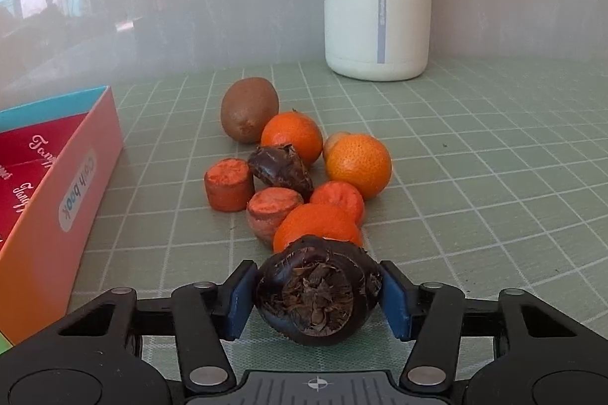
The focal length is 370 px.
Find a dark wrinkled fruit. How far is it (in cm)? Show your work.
Location: (316, 292)
Edge pixels: (271, 257), (365, 320)
Span in the image = sqrt((365 - 271)**2 + (320 - 257)**2) = 113 px
Actual span ~ 3.8 cm
Distance from the camera = focal length * actual span / span in the image = 370 * 3.8 / 113 = 12.4 cm
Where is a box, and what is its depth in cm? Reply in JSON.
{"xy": [13, 193], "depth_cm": 23.0}
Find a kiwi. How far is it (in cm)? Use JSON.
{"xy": [250, 104], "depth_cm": 26.6}
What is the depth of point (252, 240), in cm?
19.6
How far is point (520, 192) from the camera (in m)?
0.223
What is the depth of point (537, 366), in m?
0.056
